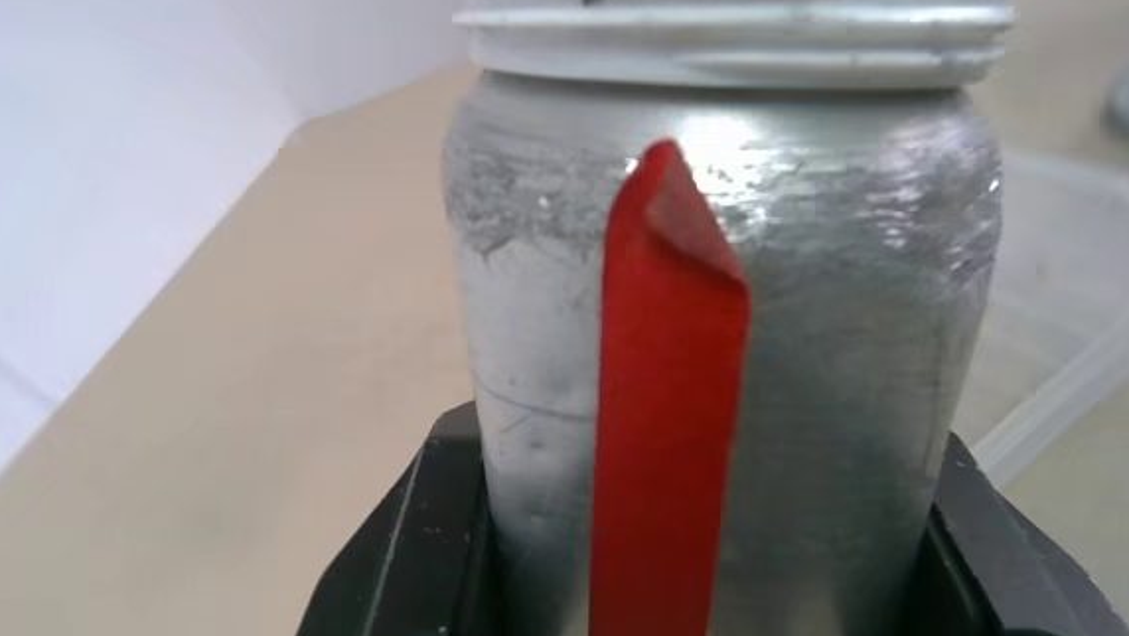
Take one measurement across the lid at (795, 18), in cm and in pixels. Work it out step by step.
Physical span ≈ 4.1 cm
Edges: (454, 18), (1011, 18)
Span in the image = 1011 − 454 = 557 px
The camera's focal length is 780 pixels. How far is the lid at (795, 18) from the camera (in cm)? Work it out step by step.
Distance = focal length × physical span ÷ span in the image = 780 × 4.1 ÷ 557 = 5.7 cm
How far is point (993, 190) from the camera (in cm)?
6.0
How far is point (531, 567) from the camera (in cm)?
6.7
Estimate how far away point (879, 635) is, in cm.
6.9
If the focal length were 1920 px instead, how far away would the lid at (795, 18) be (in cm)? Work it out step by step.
Distance = focal length × physical span ÷ span in the image = 1920 × 4.1 ÷ 557 = 14.1 cm
